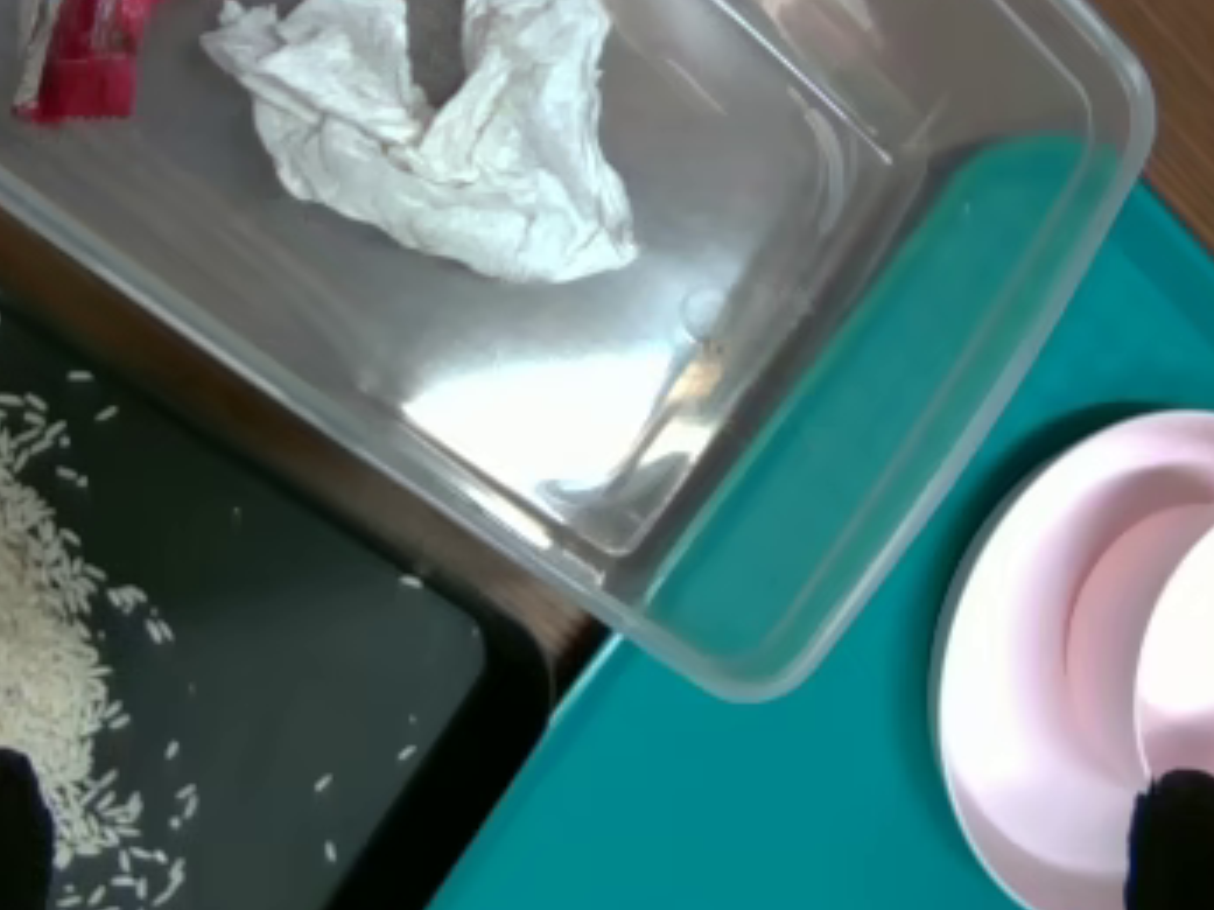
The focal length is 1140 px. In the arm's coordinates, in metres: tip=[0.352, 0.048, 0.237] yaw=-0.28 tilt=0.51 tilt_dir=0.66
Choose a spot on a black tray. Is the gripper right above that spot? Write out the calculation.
Black tray: at (330, 670)
Going straight down, the gripper lands at: (326, 484)
Gap right in the picture ~ 0.001 m
Gap up in the picture ~ -0.055 m
Picture right, in the arm's axes = (cos(yaw), sin(yaw)) = (cos(-0.28), sin(-0.28)) = (0.961, -0.276)
Picture up, in the arm's axes = (-sin(yaw), cos(yaw)) = (0.276, 0.961)
Move = gap right * picture right + gap up * picture up = 0.001 * (0.961, -0.276) + (-0.055) * (0.276, 0.961) = (-0.014, -0.053) m
New position = tip + move = (0.352, 0.048) + (-0.014, -0.053) = (0.338, -0.005) m
Distance to move = sqrt((-0.014)**2 + (-0.053)**2) = 0.055 m
Lined up (within 0.02 m)? 0.055 >= 0.02, so no
